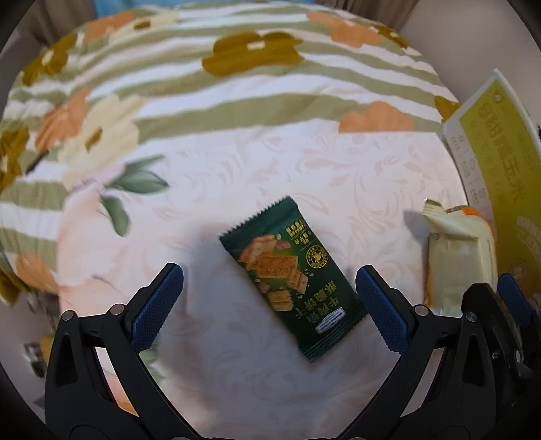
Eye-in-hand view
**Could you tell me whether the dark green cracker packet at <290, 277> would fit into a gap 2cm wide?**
No.

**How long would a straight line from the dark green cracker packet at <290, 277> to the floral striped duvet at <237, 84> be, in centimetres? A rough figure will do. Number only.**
42

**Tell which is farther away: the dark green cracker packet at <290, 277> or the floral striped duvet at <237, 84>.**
floral striped duvet

